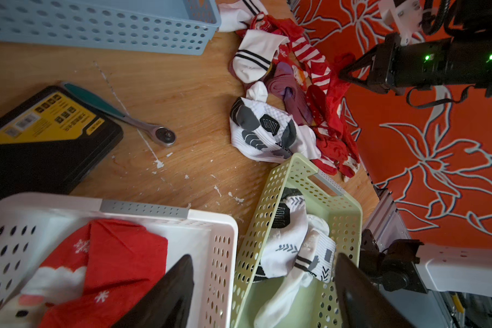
What is the two-direction offset between the gripper axis and the green basket at (x=315, y=312)?
1: 9.9 cm to the left, 31.2 cm up
2: 9.9 cm to the right, 31.2 cm down
3: 9.9 cm to the left, 31.2 cm down
4: 9.9 cm to the right, 31.2 cm up
2: 9.9 cm to the right, 31.2 cm down
what's the forward distance to the green basket at (x=315, y=312) from the fingertips along the gripper's axis
1: 25.9 cm
2: 12.4 cm
2: 12.4 cm
